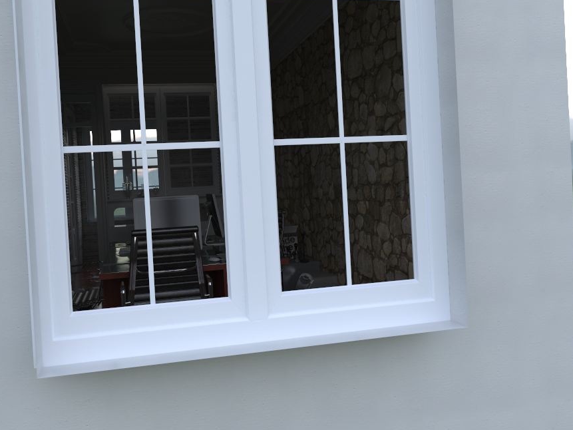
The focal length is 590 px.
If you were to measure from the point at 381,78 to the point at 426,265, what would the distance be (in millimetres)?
2413

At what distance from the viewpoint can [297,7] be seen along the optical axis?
566 cm

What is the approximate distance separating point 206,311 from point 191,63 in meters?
5.95

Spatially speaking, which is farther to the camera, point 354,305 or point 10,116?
point 354,305

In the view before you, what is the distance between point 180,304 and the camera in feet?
6.83

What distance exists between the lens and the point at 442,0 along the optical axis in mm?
2216

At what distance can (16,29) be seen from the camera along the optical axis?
1790 mm

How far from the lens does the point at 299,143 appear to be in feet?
7.19

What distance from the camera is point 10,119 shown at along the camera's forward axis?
203cm

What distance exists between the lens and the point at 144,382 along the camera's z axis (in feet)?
7.13

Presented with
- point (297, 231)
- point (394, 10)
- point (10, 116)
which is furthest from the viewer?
point (297, 231)

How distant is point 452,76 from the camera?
2187 millimetres

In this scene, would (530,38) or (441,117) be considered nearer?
(441,117)

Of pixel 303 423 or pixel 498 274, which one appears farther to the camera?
pixel 498 274

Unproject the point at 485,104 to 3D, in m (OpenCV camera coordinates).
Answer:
(0.84, -0.47, 2.50)

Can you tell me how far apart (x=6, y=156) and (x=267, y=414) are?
1.35 meters

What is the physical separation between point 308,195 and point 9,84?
455 cm

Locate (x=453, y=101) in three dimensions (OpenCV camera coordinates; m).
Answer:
(0.62, -0.42, 2.19)

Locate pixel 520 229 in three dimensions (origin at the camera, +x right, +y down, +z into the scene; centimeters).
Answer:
(100, 6, 255)

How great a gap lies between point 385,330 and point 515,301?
2.30 feet

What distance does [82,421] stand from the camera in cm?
212

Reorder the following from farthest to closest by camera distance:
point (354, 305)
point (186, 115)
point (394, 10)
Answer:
point (186, 115)
point (394, 10)
point (354, 305)

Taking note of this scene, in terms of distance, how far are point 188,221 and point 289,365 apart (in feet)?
7.44
